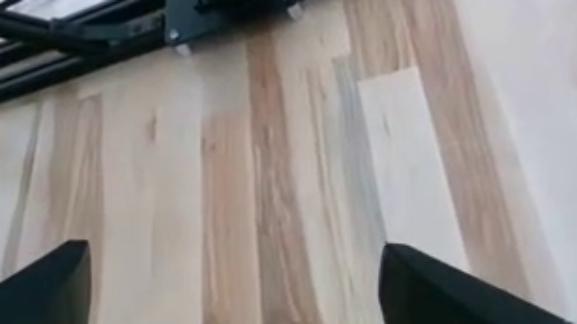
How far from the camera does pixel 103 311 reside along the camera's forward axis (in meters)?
0.445

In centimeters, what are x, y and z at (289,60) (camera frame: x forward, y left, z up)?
(51.3, 0.1, 8.4)

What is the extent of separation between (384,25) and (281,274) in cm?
21.7

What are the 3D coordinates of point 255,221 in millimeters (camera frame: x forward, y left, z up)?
(446, 25, -44)

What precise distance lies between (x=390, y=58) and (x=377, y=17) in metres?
0.045

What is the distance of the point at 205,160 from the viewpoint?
48.8cm

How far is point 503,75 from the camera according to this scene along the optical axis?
0.445m

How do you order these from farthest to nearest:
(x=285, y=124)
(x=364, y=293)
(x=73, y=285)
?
(x=285, y=124) → (x=364, y=293) → (x=73, y=285)

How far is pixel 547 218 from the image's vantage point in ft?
1.273

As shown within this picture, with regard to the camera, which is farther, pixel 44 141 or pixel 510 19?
pixel 44 141

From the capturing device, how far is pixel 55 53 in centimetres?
61.5

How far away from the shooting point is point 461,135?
43.1 centimetres

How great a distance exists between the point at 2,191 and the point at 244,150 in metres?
0.248

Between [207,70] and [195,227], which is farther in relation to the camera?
[207,70]

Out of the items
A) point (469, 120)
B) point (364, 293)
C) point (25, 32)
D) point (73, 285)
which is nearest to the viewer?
point (73, 285)

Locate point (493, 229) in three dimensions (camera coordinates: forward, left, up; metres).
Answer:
(0.394, -0.121, -0.041)

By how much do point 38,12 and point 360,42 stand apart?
0.390 metres

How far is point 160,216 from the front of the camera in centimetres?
47.4

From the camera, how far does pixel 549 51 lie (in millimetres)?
444

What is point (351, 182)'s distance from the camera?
1.441 feet

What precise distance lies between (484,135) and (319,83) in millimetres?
130

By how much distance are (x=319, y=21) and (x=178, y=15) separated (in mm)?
128
